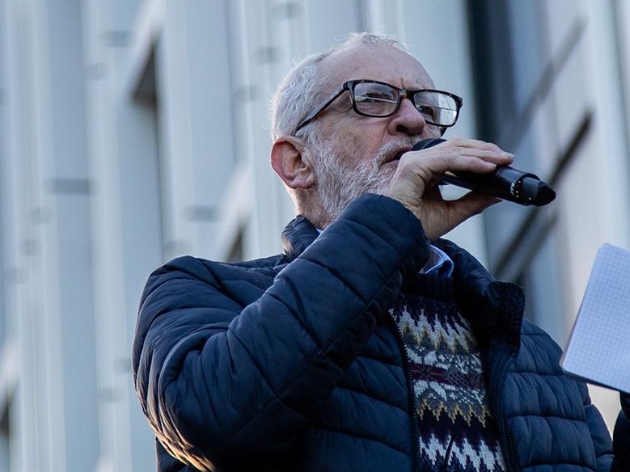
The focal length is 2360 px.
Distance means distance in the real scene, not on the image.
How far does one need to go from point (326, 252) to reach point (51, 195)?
58.6ft

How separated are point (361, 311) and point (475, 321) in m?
0.46

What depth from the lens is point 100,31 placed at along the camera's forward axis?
20056 millimetres

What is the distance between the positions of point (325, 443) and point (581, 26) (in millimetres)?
7372

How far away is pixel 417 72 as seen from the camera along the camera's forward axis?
4388mm

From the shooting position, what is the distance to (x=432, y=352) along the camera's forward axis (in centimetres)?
397

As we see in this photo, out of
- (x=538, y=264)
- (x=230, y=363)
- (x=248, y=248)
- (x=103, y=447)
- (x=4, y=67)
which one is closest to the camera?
(x=230, y=363)

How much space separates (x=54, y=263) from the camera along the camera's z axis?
2124 cm

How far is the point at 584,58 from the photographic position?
10652 mm

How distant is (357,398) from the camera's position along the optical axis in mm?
3806

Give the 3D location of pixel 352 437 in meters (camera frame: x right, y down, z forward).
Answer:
(0.06, 0.32, 3.77)

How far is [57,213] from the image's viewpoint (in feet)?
70.2

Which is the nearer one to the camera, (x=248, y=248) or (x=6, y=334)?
(x=248, y=248)

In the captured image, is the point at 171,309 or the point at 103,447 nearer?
the point at 171,309

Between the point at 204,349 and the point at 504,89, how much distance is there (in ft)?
29.5

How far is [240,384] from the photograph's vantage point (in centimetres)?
362

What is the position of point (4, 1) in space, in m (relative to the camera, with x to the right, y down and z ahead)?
(-3.12, -2.37, 23.80)

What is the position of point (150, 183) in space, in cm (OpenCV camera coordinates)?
(-137, -44, 1969)

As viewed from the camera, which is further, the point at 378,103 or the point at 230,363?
the point at 378,103

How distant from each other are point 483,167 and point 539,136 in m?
7.91

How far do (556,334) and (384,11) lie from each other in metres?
2.55

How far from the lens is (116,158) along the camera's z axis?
19.6m

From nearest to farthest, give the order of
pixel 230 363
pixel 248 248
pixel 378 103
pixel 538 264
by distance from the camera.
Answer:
pixel 230 363 < pixel 378 103 < pixel 538 264 < pixel 248 248
